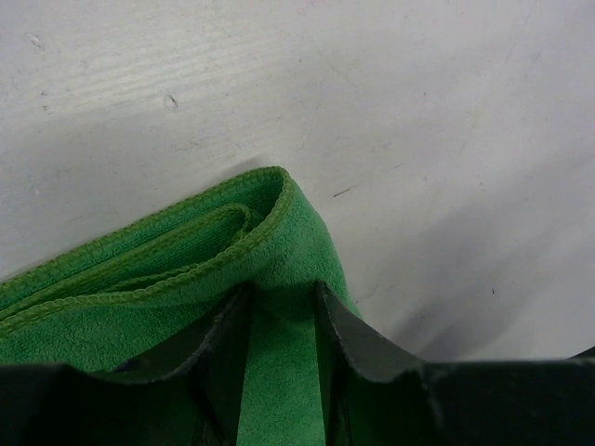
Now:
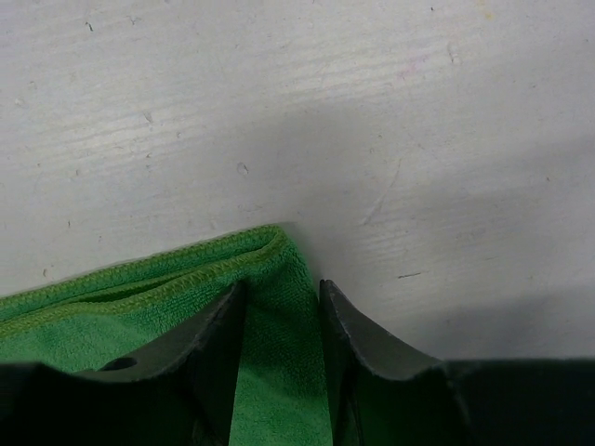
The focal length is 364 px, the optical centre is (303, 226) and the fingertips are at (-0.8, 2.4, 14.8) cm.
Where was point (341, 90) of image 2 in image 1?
[261, 15]
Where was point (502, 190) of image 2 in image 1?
[399, 106]
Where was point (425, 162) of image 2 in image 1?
[339, 84]
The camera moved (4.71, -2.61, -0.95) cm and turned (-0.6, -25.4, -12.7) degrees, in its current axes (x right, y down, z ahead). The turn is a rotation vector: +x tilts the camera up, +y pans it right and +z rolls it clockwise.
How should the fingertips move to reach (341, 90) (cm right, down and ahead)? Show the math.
In image 1: (261, 15)
Lens distortion: small
Without the rotation = (261, 15) rotated by (0.6, 25.4, 12.7) degrees = (480, 7)
Disparity in x = 480 − 341 = 139 px
Pixels from centre = 480 − 303 = 177 px
Depth = (focal length × move right − pixels from centre × move ahead) / disparity = (364 × 4.71 − 177 × (-0.95)) / 139 = (1714.44 − (-168.15)) / 139 = 1882.59 / 139 = 13.5 cm
Right of the camera = (x − centre x) × depth / focal length = (341 − 303) × 13.5 / 364 = 1.4 cm
Down from the camera = (y − centre y) × depth / focal length = (90 − 226) × 13.5 / 364 = -5.0 cm
From the fingertips = (right, down, depth) − fingertips = (1.4, -5.0, 13.5) − (-0.8, 2.4, 14.8) = (2.2, -7.4, -1.3) cm
Between the fingers? no
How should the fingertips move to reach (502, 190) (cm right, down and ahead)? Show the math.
In image 1: (399, 106)
Lens distortion: small
Without the rotation = (399, 106) rotated by (0.6, 25.4, 12.7) degrees = (646, 119)
Disparity in x = 646 − 502 = 144 px
Pixels from centre = 646 − 303 = 343 px
Depth = (focal length × move right − pixels from centre × move ahead) / disparity = (364 × 4.71 − 343 × (-0.95)) / 144 = (1714.44 − (-325.85)) / 144 = 2040.29 / 144 = 14.2 cm
Right of the camera = (x − centre x) × depth / focal length = (502 − 303) × 14.2 / 364 = 7.8 cm
Down from the camera = (y − centre y) × depth / focal length = (190 − 226) × 14.2 / 364 = -1.4 cm
From the fingertips = (right, down, depth) − fingertips = (7.8, -1.4, 14.2) − (-0.8, 2.4, 14.8) = (8.6, -3.8, -0.6) cm
Between the fingers? no
